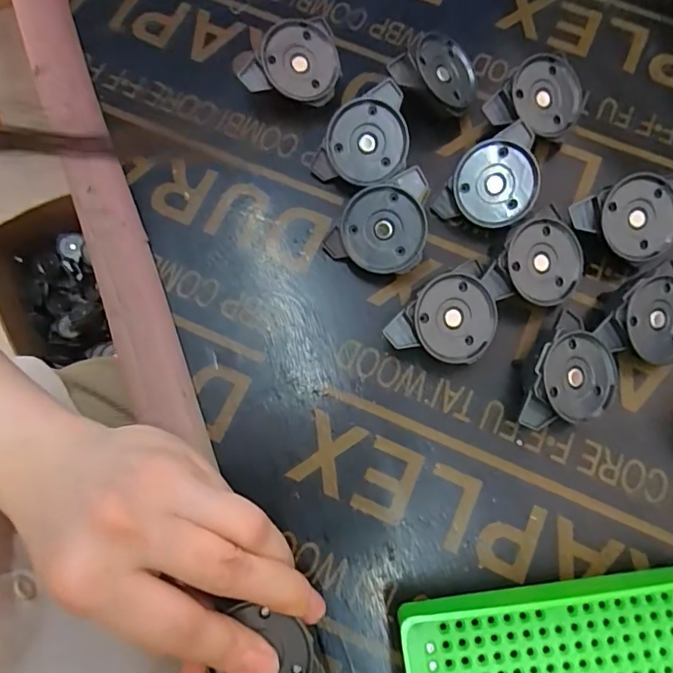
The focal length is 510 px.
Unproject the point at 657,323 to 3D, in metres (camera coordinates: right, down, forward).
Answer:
(0.157, -0.006, 0.246)

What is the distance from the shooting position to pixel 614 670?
0.208 meters

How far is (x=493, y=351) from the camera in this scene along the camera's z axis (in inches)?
10.32

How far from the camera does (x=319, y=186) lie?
0.948ft

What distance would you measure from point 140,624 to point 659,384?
0.254m

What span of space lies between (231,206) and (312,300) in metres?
0.072

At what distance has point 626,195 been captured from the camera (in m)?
0.257

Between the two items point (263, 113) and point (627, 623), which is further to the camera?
point (263, 113)

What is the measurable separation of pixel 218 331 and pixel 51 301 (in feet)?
2.277

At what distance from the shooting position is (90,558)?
0.563 feet

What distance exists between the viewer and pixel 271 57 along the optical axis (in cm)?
28.3

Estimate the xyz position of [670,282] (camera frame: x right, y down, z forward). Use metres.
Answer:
(0.161, -0.026, 0.243)

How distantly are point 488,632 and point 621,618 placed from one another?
5.8cm

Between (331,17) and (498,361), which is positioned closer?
(498,361)

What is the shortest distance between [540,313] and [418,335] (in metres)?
0.073

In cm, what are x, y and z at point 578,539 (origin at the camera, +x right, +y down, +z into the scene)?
(11.3, 9.5, 23.4)

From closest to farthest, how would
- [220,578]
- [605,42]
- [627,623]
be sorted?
[220,578], [627,623], [605,42]

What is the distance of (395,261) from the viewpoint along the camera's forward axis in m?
0.261

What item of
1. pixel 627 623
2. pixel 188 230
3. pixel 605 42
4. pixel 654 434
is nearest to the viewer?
pixel 627 623

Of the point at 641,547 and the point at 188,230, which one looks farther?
the point at 188,230

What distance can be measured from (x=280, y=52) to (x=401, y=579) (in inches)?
11.03

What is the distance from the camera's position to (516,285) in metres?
0.249

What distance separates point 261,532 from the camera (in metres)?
0.202
